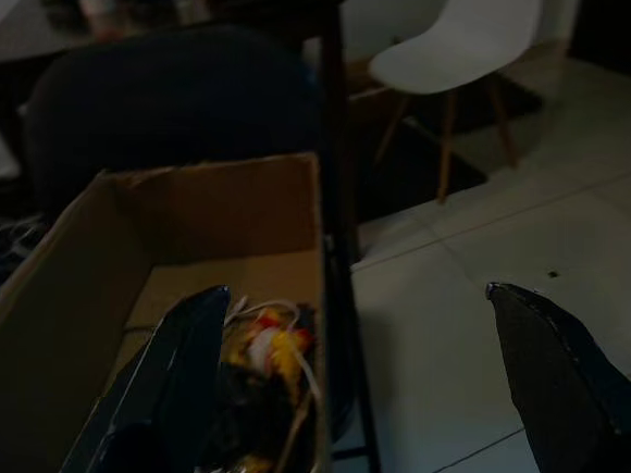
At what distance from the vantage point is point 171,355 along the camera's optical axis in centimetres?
7.6

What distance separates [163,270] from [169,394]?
686 mm

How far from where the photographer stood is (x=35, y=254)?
493mm

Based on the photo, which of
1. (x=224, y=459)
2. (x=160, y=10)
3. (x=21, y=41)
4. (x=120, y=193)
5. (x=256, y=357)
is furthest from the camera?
(x=160, y=10)

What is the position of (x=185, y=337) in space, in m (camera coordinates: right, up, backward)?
(-0.024, -0.018, -0.080)

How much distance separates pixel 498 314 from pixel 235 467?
1.267 ft

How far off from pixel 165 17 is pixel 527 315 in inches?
40.07

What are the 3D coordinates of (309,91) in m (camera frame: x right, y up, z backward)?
(-0.008, 0.209, -0.632)

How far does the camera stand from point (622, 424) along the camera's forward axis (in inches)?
2.44

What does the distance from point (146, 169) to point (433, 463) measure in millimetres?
751

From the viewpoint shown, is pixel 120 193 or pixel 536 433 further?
pixel 120 193

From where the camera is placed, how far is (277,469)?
395 millimetres

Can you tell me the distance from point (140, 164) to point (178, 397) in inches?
25.00

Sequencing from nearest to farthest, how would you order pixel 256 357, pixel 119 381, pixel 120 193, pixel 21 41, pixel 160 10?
pixel 119 381 → pixel 256 357 → pixel 120 193 → pixel 21 41 → pixel 160 10

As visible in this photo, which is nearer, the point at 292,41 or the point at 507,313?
the point at 507,313

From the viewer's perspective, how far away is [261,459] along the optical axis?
418mm

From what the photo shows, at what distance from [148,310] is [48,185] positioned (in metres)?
0.230

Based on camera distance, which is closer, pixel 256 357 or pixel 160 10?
pixel 256 357

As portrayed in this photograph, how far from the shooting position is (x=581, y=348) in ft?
0.247

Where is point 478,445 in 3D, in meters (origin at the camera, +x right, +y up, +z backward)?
(0.324, -0.416, -0.856)

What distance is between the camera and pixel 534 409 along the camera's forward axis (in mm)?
83

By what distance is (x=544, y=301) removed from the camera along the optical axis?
0.094 metres

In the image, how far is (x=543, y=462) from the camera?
3.17 inches
